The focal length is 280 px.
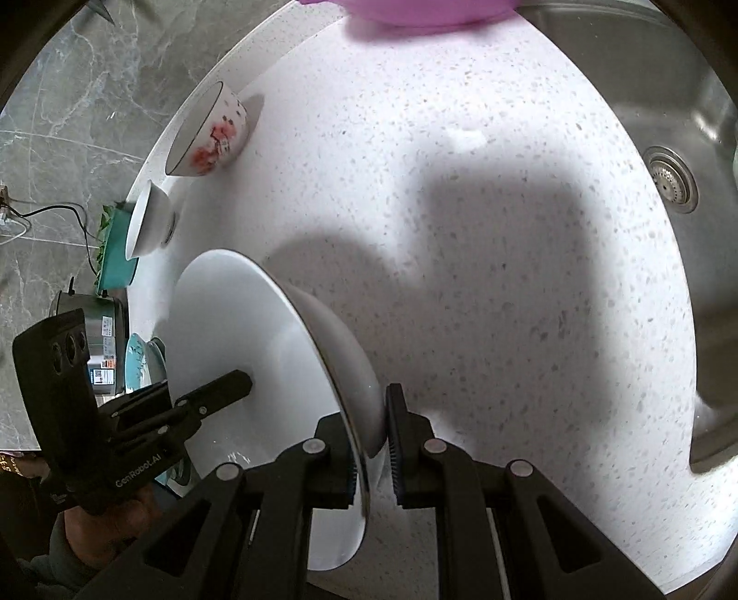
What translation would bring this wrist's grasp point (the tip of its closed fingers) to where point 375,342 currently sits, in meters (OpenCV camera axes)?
(0.001, -0.023, 0.011)

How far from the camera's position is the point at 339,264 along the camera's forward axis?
15.5 centimetres

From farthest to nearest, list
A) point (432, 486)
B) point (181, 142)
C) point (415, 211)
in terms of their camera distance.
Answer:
1. point (181, 142)
2. point (415, 211)
3. point (432, 486)

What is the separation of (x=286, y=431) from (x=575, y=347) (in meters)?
0.15

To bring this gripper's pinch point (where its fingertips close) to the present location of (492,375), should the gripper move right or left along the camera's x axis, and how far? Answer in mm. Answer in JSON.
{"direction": "right", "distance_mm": 51}

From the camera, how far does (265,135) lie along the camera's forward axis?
0.21m

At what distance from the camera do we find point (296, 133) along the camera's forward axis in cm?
18.8

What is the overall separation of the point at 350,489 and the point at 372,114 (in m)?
0.20

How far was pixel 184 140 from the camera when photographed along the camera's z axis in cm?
21.6

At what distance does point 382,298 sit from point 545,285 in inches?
3.04

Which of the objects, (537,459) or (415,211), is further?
(415,211)

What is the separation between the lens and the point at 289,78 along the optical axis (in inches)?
8.27

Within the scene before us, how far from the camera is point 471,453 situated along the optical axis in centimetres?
11.1

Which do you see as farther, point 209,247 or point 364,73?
point 209,247

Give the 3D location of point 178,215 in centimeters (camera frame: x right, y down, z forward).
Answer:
(-26.9, -13.8, 30.9)

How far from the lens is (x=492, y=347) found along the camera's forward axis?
112 mm

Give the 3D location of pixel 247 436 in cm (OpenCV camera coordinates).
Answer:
(-7.6, 7.6, 15.2)

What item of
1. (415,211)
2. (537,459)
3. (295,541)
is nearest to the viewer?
(295,541)

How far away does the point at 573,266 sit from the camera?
9.5 centimetres

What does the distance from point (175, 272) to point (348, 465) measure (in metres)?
0.34

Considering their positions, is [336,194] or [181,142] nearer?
[336,194]

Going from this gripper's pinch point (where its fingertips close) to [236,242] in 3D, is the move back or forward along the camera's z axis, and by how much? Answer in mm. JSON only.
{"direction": "forward", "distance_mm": 83}

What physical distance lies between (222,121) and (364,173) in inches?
6.37

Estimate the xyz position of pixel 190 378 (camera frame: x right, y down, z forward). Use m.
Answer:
(-0.109, 0.038, 0.143)

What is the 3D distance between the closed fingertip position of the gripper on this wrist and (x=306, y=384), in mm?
37

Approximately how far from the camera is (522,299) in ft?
0.35

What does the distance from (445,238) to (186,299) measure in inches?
5.48
